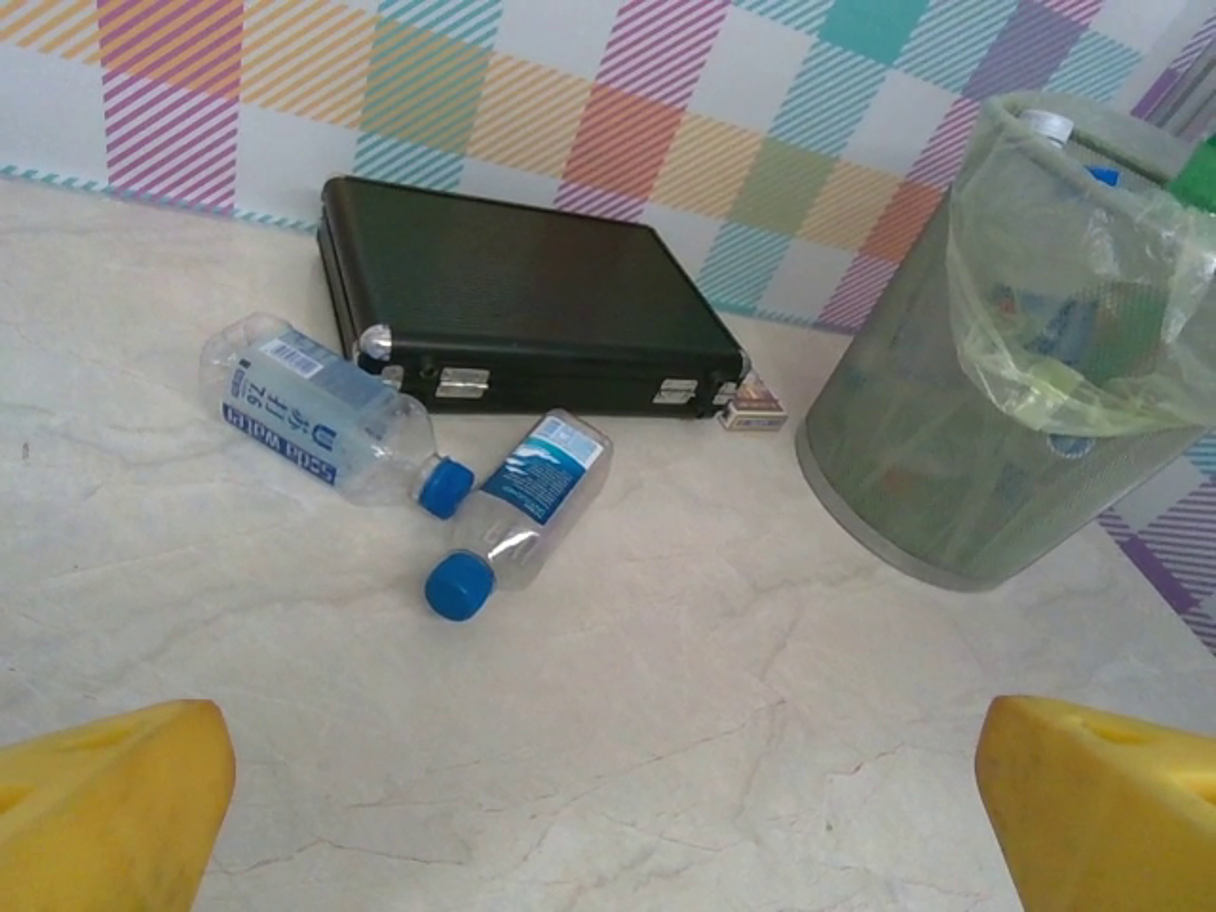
In a mirrored, selfie-style preview of this shot, which way from the blue cap at (462, 580) is the bottle at (272, 380): right or left?
[A] left
[B] right

B

Does nudging the blue cap at (462, 580) on its right side, as the camera sees it, move it closer or farther, relative to the bottle at (272, 380)?
[A] farther
[B] closer

B

